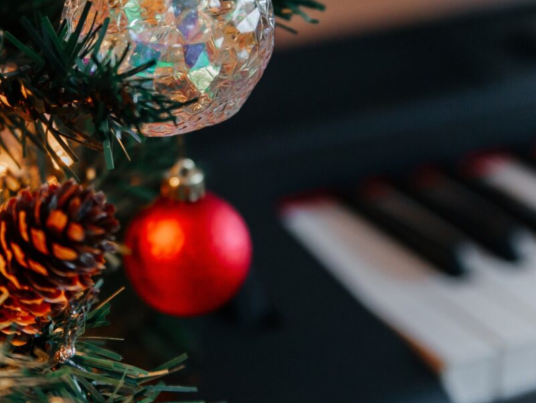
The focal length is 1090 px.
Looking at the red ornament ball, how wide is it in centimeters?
About 4.0 cm
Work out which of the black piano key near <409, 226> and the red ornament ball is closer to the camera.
The red ornament ball
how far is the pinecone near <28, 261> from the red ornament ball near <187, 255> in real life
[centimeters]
About 8.5 cm
